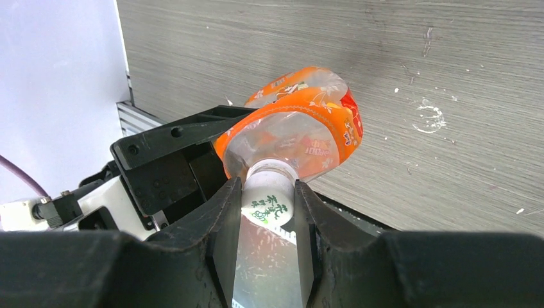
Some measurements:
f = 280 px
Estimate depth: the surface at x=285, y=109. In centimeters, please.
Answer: 18.2
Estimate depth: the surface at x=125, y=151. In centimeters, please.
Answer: 19.4
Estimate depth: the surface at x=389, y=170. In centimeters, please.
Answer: 36.8
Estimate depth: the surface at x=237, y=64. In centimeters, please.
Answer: 44.8
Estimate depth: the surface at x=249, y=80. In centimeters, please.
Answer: 44.6
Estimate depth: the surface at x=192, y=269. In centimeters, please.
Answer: 6.6
